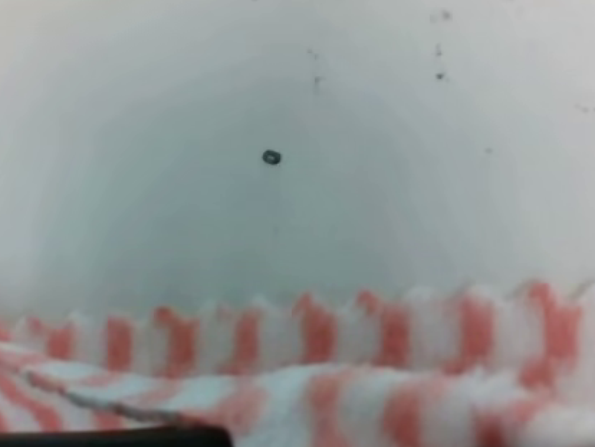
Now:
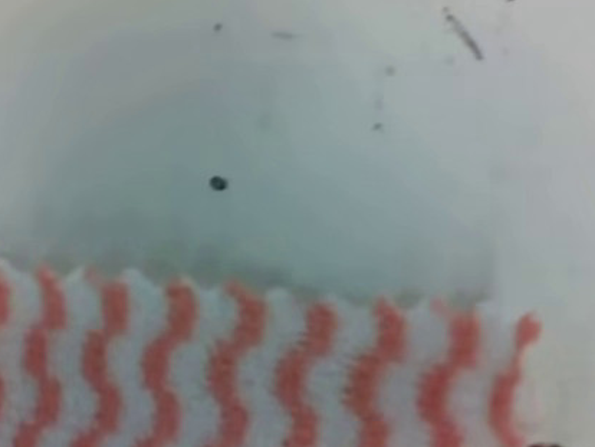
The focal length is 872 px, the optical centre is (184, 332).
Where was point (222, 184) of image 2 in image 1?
[277, 158]
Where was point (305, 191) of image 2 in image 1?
[368, 154]
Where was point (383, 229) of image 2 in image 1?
[458, 184]
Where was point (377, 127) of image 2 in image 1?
[440, 76]
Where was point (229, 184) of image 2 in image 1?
[285, 157]
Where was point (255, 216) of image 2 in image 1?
[316, 187]
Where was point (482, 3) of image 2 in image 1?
out of view
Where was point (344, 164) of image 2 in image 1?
[408, 120]
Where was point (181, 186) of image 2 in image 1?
[234, 164]
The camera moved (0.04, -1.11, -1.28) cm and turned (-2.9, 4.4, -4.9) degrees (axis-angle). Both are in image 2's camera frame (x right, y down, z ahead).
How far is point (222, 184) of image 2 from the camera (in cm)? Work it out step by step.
In image 1: (277, 158)
Lens distortion: small
Corrected for the turn = (277, 158) rotated by (2.9, -4.4, 4.9) degrees = (227, 119)
Parallax in y = 119 - 184 = -65 px
Pixels from centre = 119 - 332 = -213 px
Depth = (focal length × move down - pixels from centre × move ahead) / parallax = (872 × (-1.11) - (-213) × (-1.28)) / (-65) = (-967.92 - 272.64) / (-65) = -1240.56 / (-65) = 19.1 cm
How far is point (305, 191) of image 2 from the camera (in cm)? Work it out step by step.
In image 1: (368, 154)
Lens distortion: small
Corrected for the turn = (368, 154) rotated by (2.9, -4.4, 4.9) degrees = (317, 124)
Parallax in y = 124 - 191 = -67 px
Pixels from centre = 124 - 332 = -208 px
Depth = (focal length × move down - pixels from centre × move ahead) / parallax = (872 × (-1.11) - (-208) × (-1.28)) / (-67) = (-967.92 - 266.24) / (-67) = -1234.16 / (-67) = 18.4 cm
